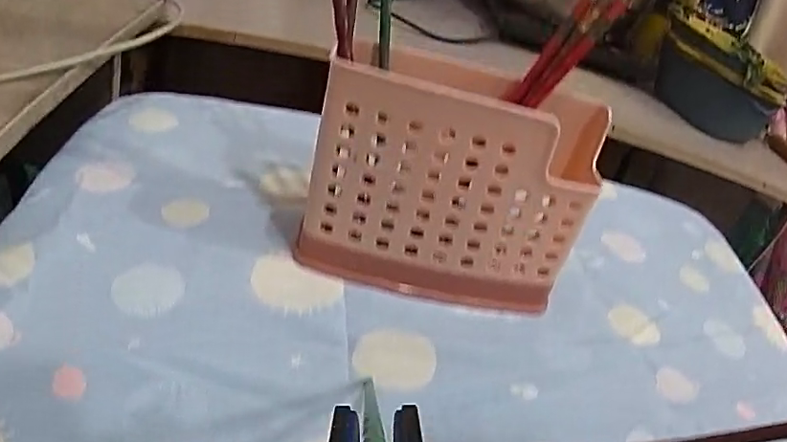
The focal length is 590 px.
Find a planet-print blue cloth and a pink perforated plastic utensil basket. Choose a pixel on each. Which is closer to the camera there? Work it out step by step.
Planet-print blue cloth: at (104, 401), depth ≈ 28.0 cm
Pink perforated plastic utensil basket: at (456, 194), depth ≈ 35.5 cm
Comparison: 28.0 < 35.5
Answer: planet-print blue cloth
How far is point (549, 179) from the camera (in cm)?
34.6
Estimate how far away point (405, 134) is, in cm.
33.3
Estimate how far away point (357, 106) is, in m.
0.328
